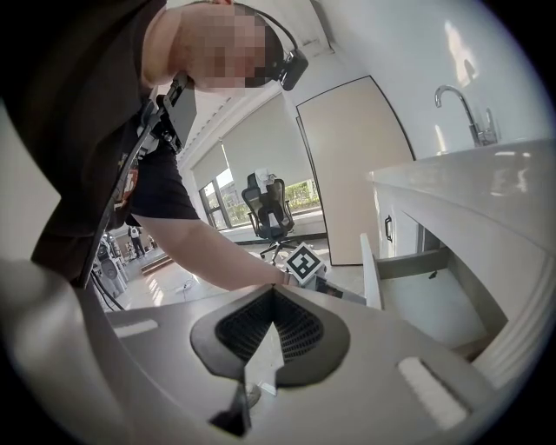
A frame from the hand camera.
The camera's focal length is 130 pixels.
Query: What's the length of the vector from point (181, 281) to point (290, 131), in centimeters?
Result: 321.1 centimeters
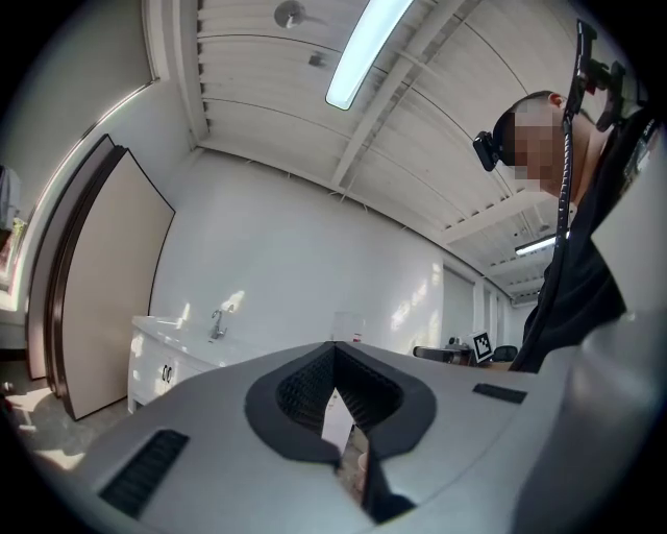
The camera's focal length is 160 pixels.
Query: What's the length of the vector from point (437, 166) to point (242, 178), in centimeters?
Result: 231.1 centimeters
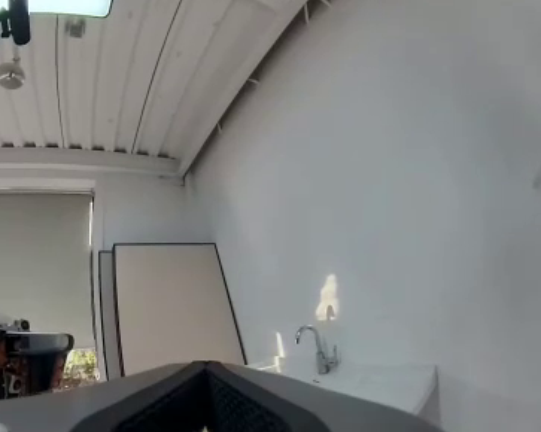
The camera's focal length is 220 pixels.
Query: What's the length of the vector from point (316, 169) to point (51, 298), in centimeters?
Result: 243.3 centimeters
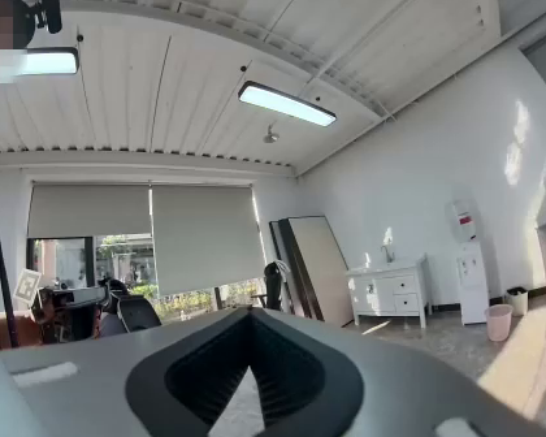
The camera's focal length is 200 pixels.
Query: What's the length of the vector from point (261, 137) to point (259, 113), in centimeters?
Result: 53.4 centimeters
